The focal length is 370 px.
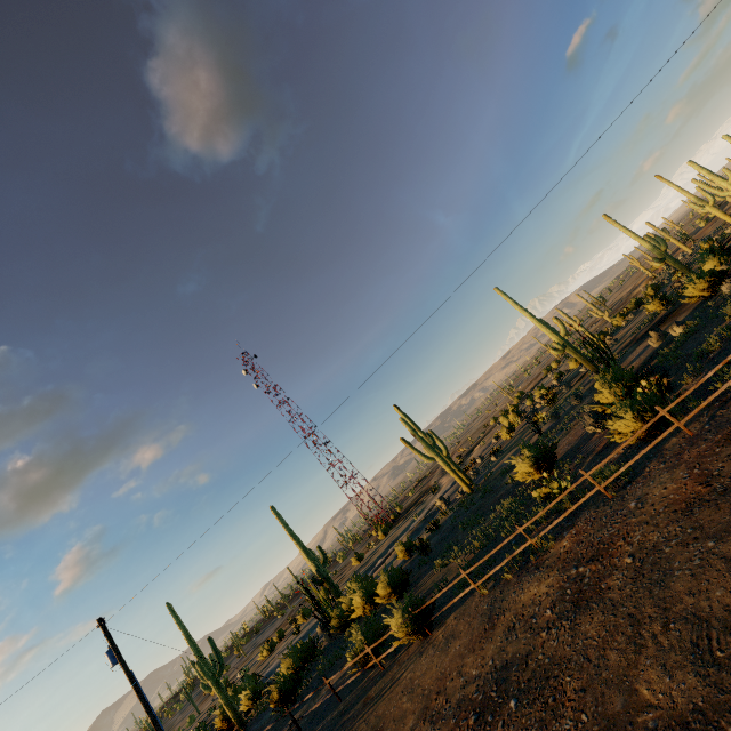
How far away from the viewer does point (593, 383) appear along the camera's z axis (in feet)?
94.5

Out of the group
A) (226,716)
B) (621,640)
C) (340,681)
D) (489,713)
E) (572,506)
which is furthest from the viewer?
(226,716)

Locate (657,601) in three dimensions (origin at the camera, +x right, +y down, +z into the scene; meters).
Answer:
(4.58, 3.71, 5.74)

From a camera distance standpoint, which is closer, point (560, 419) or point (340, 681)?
point (340, 681)

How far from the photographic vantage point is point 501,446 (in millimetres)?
41000

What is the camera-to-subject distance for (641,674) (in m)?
4.93

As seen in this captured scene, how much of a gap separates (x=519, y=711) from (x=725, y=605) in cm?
370

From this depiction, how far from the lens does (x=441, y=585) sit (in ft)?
53.3

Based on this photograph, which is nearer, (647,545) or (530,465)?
(647,545)

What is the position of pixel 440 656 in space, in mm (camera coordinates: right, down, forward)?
(2146, 8338, 10484)

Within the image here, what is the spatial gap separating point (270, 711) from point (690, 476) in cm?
2551

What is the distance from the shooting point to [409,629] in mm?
12039

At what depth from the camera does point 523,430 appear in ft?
125

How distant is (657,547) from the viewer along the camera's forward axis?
686cm

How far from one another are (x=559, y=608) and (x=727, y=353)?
10.7m

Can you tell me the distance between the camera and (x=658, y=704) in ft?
14.5

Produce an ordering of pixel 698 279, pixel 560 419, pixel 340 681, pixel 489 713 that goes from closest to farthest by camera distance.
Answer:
pixel 489 713, pixel 340 681, pixel 698 279, pixel 560 419

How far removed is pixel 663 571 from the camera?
6168 mm

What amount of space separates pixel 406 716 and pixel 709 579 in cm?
811

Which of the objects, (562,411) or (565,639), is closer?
(565,639)

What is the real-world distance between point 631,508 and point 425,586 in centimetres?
1223

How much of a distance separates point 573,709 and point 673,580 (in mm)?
2503

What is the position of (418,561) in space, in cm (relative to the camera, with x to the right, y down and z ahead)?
(346, 1275, 2380)
